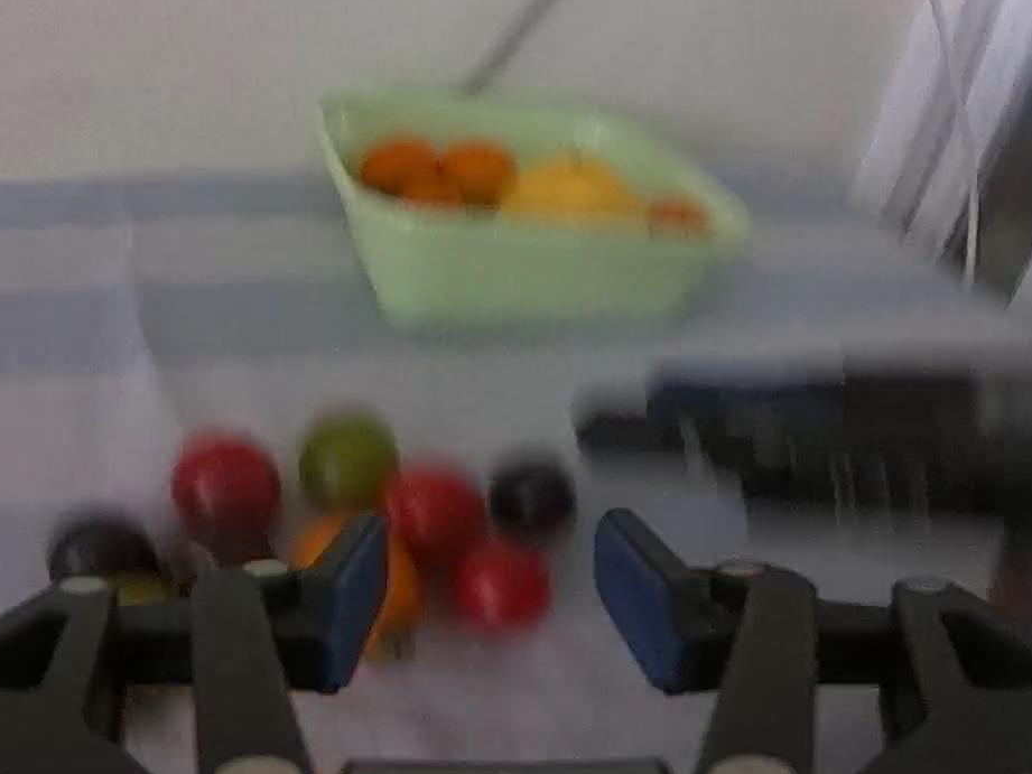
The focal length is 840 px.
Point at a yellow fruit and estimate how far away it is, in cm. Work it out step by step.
Position in the image: (561, 190)
Endpoints: (510, 188), (626, 188)
Size in pixels = 626 − 510 = 116 px
Actual size ≈ 4.8 cm
Depth = focal length × actual size / size in pixels = 840 × 4.8 / 116 = 34.8 cm
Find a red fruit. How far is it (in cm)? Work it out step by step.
Position in the image: (499, 585)
Endpoints: (451, 589), (547, 575)
Size in pixels = √((547 − 451)² + (589 − 575)²) = 97 px
Actual size ≈ 2.4 cm
Depth = focal length × actual size / size in pixels = 840 × 2.4 / 97 = 20.8 cm
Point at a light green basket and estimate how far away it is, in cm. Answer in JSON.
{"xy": [437, 267], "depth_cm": 30.3}
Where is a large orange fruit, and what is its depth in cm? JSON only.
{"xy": [393, 160], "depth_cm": 39.4}
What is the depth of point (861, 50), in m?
0.59
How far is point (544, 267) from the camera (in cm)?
31.2
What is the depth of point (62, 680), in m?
0.07
